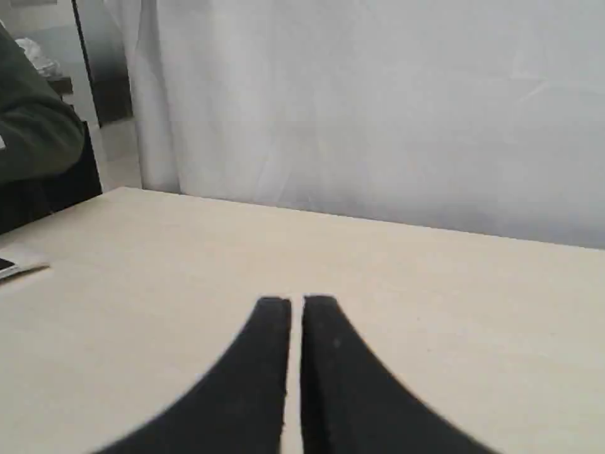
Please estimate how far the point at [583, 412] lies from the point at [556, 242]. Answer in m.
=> around 0.332 meters
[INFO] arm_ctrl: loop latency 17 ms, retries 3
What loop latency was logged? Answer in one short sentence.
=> The logged loop latency was 17 ms.
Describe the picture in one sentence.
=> A mostly bare, light tan table stands in front of a pale grey curtain, with a person's dark sleeve at the left and black gripper fingers at the bottom.
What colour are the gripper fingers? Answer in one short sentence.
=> The gripper fingers are black.
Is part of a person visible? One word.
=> Yes
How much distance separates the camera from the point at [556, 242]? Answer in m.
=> around 0.707 meters
